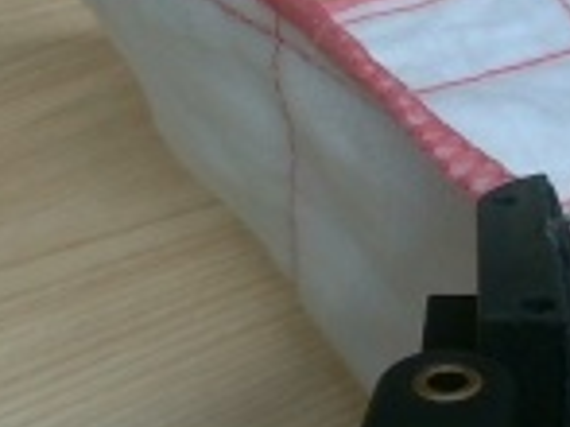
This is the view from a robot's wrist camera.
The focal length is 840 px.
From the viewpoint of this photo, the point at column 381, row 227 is 15 cm away.
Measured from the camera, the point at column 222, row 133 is 19 cm away.
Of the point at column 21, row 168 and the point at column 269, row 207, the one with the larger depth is the point at column 21, row 168.
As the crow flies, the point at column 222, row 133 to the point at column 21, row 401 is 7 cm.
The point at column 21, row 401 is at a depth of 18 cm.
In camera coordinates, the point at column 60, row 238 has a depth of 20 cm.
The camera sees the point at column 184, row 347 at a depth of 18 cm.
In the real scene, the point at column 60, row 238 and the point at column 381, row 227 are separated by 8 cm, point to point.
